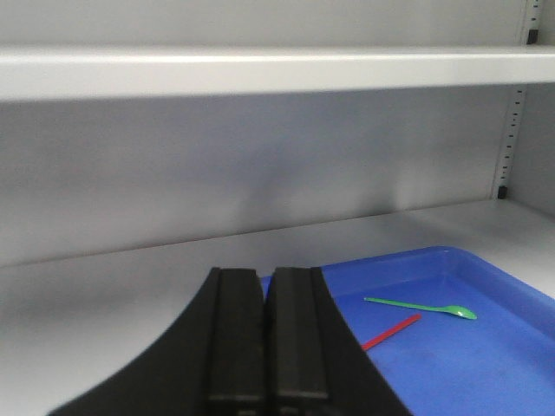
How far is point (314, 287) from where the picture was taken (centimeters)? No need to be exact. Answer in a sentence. Along the camera's viewing axis, point (314, 287) is 11cm out.
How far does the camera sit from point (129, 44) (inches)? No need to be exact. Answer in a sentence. The z-distance from the camera to point (129, 44) is 21in.
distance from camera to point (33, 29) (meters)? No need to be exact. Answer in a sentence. The range from the camera to point (33, 29) is 0.50m.
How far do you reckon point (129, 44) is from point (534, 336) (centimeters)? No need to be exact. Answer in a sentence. Between point (129, 44) and point (534, 336), the distance is 55cm.
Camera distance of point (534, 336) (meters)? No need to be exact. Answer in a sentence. The camera sees point (534, 336) at a depth of 0.44m.
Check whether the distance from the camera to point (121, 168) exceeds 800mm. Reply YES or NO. NO
